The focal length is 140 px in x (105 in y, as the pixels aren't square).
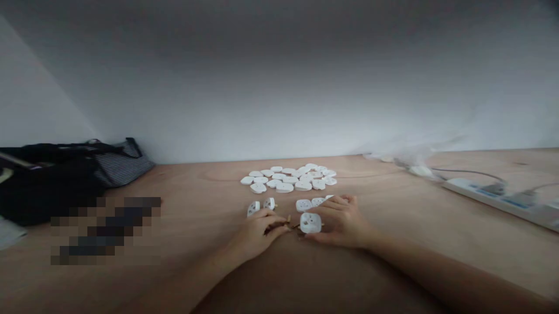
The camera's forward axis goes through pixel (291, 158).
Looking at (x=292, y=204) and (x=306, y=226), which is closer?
(x=306, y=226)

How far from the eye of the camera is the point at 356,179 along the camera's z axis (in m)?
0.468

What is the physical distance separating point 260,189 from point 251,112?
20.53 inches

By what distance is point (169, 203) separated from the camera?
39.2 centimetres

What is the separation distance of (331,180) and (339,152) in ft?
0.892

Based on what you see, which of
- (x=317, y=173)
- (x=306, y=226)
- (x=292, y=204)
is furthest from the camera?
(x=317, y=173)

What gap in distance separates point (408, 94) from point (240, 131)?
2.434ft

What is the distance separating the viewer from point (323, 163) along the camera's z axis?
601 millimetres

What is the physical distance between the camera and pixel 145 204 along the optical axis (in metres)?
0.394

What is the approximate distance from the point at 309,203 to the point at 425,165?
44.5 cm

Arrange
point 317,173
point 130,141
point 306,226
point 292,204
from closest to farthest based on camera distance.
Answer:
point 306,226 < point 292,204 < point 317,173 < point 130,141

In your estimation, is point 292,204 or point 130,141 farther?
point 130,141

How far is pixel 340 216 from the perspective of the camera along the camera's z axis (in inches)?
9.22

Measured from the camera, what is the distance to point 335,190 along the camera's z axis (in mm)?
414

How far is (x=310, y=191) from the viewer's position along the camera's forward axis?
1.331ft

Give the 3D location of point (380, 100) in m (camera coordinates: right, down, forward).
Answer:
(0.357, -0.308, 0.569)

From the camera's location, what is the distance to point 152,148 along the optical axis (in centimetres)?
85.5

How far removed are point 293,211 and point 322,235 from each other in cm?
10.8

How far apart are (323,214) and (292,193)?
0.491 feet

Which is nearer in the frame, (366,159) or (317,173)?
(317,173)

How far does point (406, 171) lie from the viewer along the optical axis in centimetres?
52.1

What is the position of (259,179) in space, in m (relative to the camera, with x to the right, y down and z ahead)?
(-0.106, 0.092, 0.475)

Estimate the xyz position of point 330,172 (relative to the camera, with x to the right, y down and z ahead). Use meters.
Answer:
(0.140, 0.066, 0.512)
